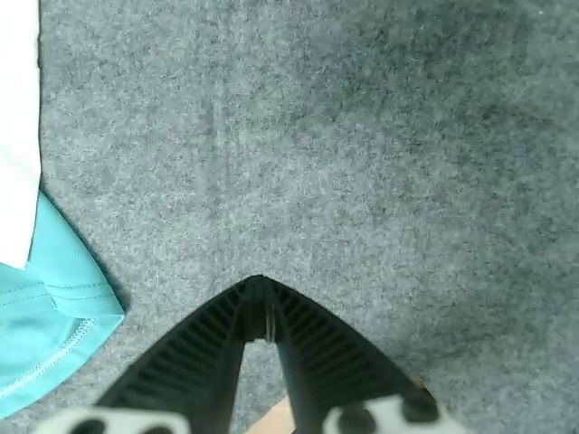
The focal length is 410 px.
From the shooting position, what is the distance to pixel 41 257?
0.216 m

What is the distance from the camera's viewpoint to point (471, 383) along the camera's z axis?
250 millimetres

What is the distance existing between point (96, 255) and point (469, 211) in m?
0.201

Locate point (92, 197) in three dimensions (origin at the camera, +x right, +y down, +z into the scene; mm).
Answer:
(-101, -11, 213)

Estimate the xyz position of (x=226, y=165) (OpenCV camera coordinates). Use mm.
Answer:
(-31, -27, 207)

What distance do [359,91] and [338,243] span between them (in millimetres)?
79

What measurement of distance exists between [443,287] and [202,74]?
0.170 metres

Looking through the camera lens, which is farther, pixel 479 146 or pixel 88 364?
pixel 88 364

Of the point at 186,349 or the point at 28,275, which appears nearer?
the point at 186,349

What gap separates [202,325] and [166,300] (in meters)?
0.136

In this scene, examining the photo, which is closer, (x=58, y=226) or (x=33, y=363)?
(x=58, y=226)

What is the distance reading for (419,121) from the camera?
0.658 ft

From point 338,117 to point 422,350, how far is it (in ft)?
0.473

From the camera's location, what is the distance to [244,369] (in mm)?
244

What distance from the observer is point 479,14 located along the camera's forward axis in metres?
0.185

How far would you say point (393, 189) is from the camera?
211 millimetres

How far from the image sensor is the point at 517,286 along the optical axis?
22.9 centimetres

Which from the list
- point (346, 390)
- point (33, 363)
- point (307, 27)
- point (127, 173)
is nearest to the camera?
point (346, 390)

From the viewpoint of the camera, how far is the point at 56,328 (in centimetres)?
23.4

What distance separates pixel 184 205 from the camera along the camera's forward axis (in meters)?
0.214

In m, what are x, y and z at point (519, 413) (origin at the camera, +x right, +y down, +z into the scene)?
(0.146, 0.123, 0.257)

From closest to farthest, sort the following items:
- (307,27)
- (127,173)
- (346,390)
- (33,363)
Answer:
(346,390)
(307,27)
(127,173)
(33,363)

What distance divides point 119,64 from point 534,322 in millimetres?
261
